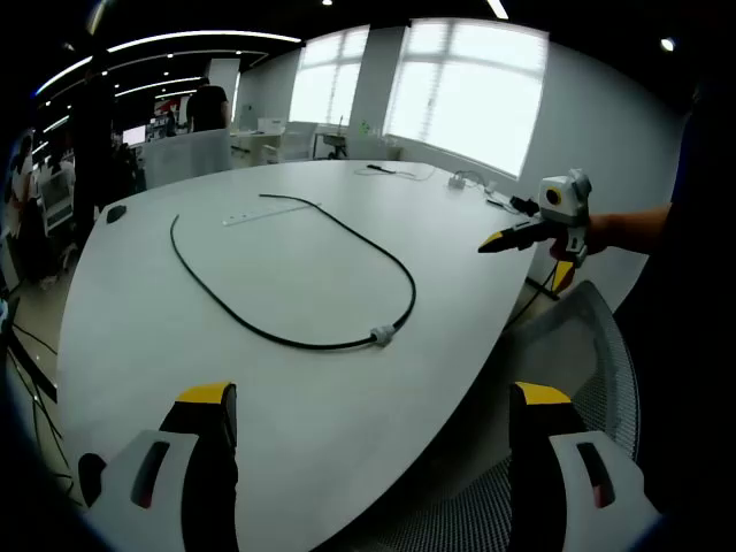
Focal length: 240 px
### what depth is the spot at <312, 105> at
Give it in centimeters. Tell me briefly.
From the lens, the spot at <312, 105> is about 342.4 centimeters away.

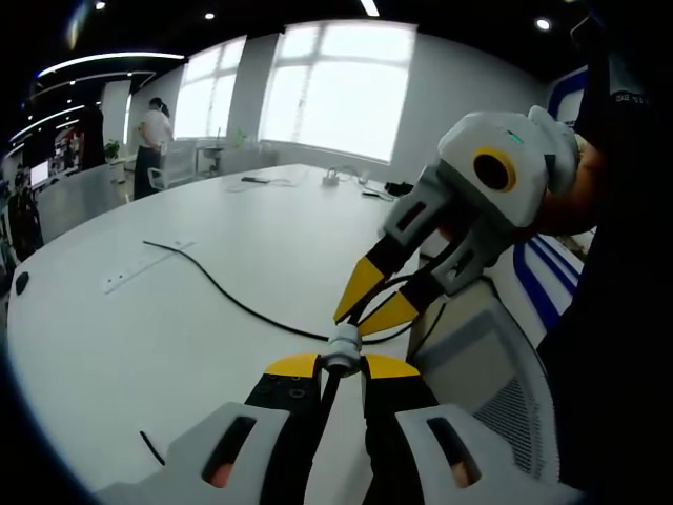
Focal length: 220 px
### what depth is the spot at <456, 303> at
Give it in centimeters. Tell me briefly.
From the lens, the spot at <456, 303> is about 189.0 centimeters away.

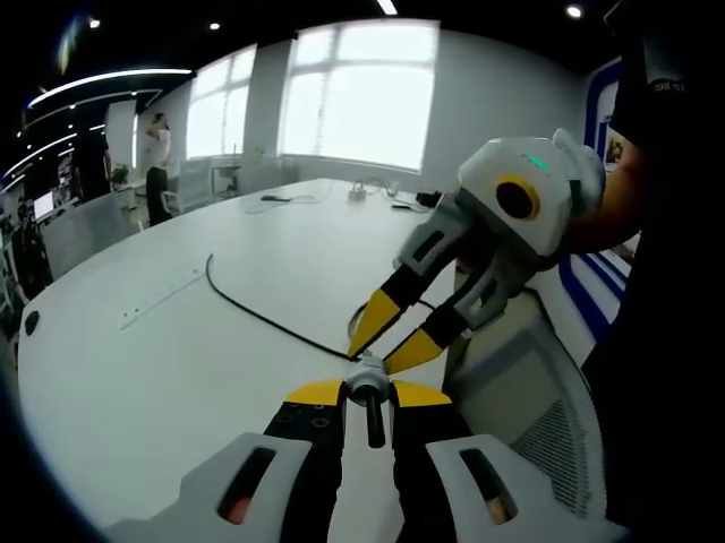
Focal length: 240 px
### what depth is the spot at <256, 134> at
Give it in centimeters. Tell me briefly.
From the lens, the spot at <256, 134> is about 256.7 centimeters away.

